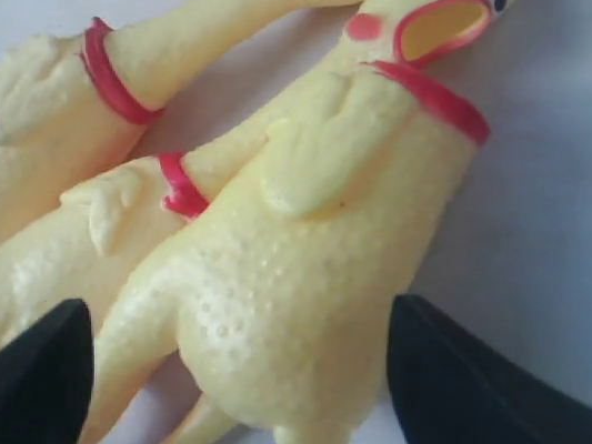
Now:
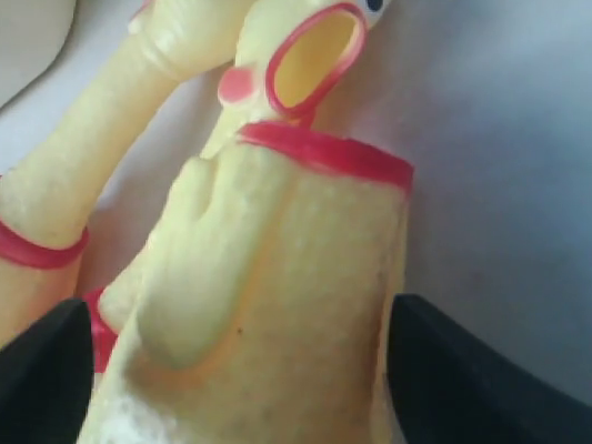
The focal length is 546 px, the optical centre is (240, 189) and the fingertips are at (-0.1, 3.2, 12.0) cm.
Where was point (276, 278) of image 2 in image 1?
[381, 178]
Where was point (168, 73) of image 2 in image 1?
out of view
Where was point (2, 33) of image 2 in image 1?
out of view
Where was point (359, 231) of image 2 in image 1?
[445, 167]
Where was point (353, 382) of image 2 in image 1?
[412, 265]
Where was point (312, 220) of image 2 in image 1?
[418, 147]
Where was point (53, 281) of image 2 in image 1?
[129, 134]
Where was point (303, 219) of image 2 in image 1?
[412, 144]
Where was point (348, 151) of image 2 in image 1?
[458, 107]
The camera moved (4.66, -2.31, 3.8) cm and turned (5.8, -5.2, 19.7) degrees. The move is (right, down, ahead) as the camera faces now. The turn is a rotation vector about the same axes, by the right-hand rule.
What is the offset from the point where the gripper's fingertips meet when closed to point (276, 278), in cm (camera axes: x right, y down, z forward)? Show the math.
Same point in image 1: (381, 178)
Lens distortion: small
Without the rotation = (381, 178) rotated by (-5.8, 5.2, -19.7) degrees = (431, 176)
Shift in x = 431 - 276 = 155 px
Pixels from centre = 431 - 240 = 191 px
Depth = (focal length · move right - pixels from centre · move ahead) / shift = (546 · 4.66 - 191 · 3.8) / 155 = (2544.36 - 725.8) / 155 = 1818.56 / 155 = 11.7 cm
Right of the camera = (x - centre x) · depth / focal length = (276 - 240) · 11.7 / 546 = 0.8 cm
Down from the camera = (y - centre y) · depth / focal length = (278 - 189) · 11.7 / 546 = 1.9 cm
From the fingertips = (right, down, depth) - fingertips = (0.8, 1.9, 11.7) - (-0.1, 3.2, 12.0) = (0.9, -1.3, -0.3) cm
Between the fingers? maybe
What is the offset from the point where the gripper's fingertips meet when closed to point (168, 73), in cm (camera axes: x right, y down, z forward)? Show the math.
Same point in image 1: out of view, so can't triangulate
Estimated depth ≈ 20.2 cm
Right of the camera = (x - centre x) · depth / focal length = (168 - 240) · 20.2 / 546 = -2.7 cm
Down from the camera = (y - centre y) · depth / focal length = (73 - 189) · 20.2 / 546 = -4.3 cm
From the fingertips = (right, down, depth) - fingertips = (-2.7, -4.3, 20.2) - (-0.1, 3.2, 12.0) = (-2.6, -7.5, 8.2) cm
Between the fingers? no
